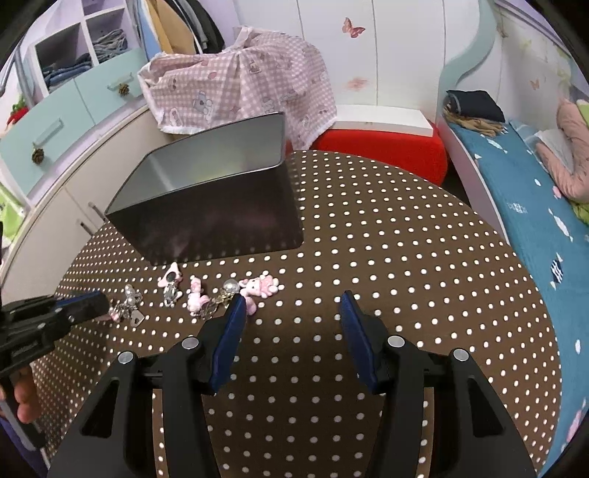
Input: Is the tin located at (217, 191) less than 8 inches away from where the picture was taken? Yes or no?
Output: Yes.
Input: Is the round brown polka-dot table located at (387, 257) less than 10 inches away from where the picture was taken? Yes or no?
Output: Yes.
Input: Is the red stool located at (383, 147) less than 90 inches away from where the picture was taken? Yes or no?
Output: Yes.
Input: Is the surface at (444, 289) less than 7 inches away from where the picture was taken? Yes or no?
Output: Yes.
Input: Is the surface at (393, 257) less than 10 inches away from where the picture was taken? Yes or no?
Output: Yes.
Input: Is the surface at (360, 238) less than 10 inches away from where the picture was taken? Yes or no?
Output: Yes.
